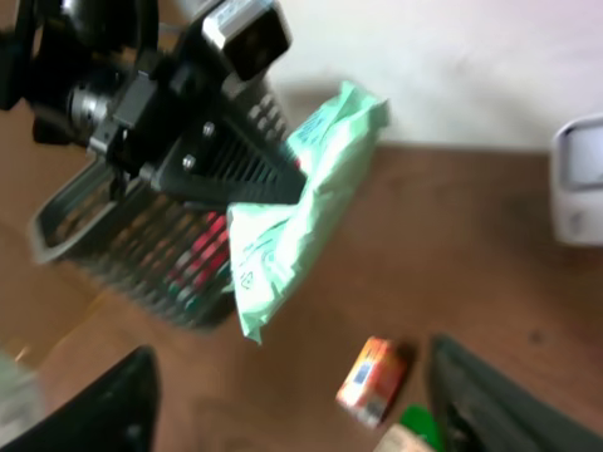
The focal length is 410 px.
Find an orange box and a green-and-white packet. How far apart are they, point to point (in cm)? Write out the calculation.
Orange box: at (366, 394), depth ≈ 41.0 cm
Green-and-white packet: at (279, 232), depth ≈ 19.9 cm
Offset across the image ≈ 18.9 cm
Depth offset = 41.0 − 19.9 = 21.1 cm
Straight-line distance = √(offset across the image² + depth offset²) = √(18.9² + 21.1²) = 28.3 cm
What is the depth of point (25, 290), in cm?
88.6
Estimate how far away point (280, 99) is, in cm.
95.7
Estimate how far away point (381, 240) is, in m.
0.615
